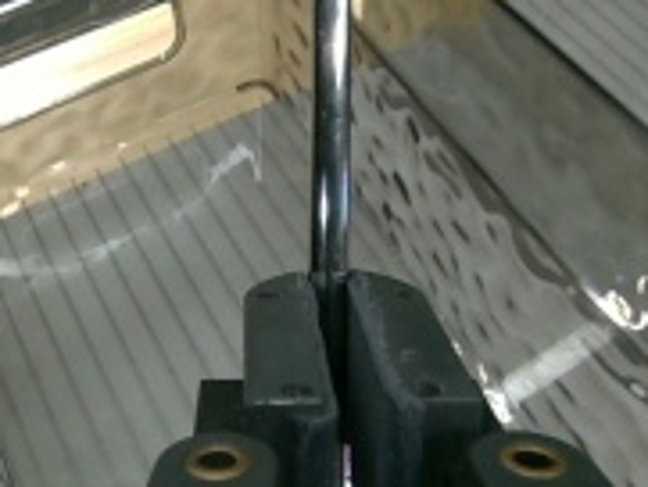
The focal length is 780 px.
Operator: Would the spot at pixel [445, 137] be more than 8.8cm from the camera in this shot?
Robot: yes
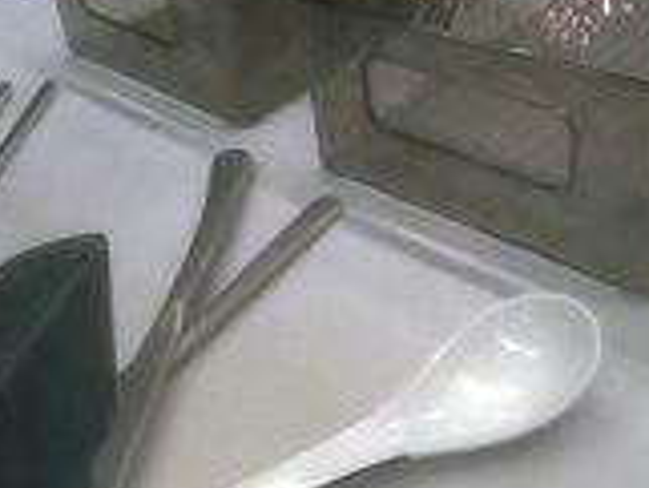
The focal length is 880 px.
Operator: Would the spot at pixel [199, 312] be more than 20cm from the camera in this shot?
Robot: yes
